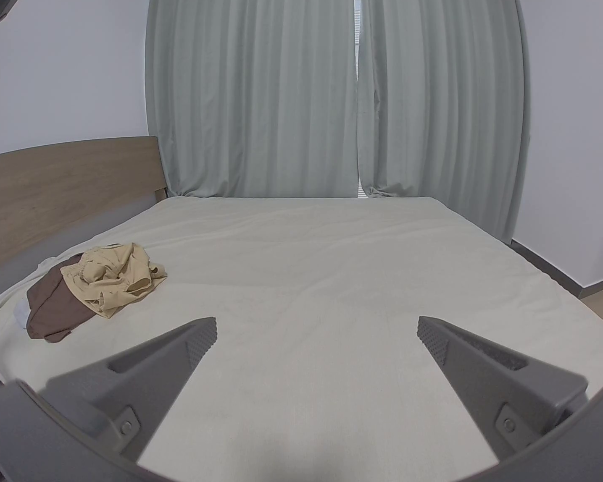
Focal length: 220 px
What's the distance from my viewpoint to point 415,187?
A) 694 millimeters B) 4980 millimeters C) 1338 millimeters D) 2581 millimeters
C
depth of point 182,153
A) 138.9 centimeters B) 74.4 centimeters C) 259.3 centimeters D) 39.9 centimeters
A
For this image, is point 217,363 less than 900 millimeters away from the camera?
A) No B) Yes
B
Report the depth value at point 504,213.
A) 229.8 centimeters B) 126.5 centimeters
B
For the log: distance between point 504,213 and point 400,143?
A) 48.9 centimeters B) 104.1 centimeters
B
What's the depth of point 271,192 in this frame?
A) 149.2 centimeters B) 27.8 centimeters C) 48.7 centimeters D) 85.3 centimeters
A
